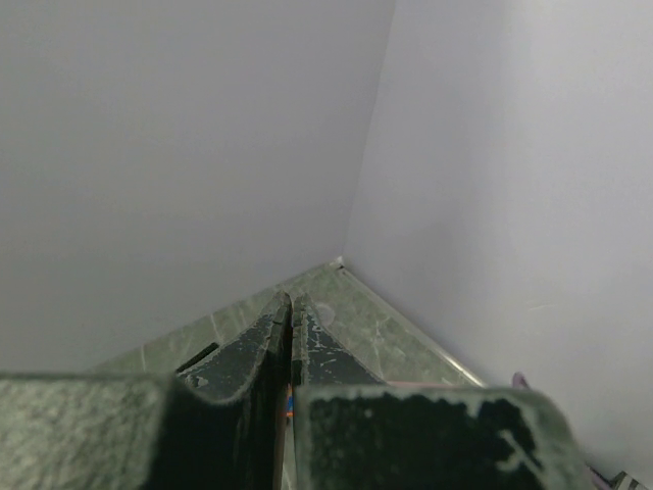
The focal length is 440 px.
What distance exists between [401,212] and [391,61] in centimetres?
30.2

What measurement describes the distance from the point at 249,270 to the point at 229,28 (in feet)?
1.57

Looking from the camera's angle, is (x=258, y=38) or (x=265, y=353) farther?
(x=258, y=38)

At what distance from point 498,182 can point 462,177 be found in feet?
0.22

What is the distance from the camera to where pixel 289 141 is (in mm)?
810

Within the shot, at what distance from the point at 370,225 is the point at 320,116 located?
0.30 metres

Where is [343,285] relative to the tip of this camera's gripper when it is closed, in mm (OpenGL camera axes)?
(50, -78, -904)

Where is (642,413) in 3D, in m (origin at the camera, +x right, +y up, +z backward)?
(0.506, -0.271, -0.713)

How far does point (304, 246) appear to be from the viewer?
101.7cm

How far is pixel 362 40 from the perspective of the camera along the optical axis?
79.6 centimetres

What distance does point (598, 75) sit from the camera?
1.998 ft

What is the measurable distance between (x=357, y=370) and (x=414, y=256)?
2.944ft

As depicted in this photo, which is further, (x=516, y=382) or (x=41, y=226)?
(x=516, y=382)

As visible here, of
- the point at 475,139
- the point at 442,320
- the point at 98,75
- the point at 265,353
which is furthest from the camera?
the point at 442,320

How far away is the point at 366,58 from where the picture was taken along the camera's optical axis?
82.8 centimetres

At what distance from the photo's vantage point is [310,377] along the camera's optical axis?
7.8 cm

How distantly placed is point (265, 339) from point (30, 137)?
0.57 metres

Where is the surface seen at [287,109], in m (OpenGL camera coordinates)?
(-0.069, 0.235, -0.766)

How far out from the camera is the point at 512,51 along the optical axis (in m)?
0.68

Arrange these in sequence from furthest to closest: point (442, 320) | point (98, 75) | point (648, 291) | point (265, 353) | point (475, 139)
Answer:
point (442, 320)
point (475, 139)
point (648, 291)
point (98, 75)
point (265, 353)

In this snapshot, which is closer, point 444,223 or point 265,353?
point 265,353

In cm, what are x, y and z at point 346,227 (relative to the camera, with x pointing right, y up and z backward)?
(4.8, 4.3, -108.3)

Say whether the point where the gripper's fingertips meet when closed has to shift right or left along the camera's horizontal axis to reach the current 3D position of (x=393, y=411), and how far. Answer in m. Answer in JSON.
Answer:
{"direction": "right", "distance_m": 0.016}

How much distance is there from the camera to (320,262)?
109.5cm

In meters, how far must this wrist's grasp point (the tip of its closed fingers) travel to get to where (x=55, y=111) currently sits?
0.53

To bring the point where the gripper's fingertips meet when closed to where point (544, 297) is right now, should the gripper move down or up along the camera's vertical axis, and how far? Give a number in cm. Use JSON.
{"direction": "down", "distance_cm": 7.3}

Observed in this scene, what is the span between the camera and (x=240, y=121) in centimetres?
71.5
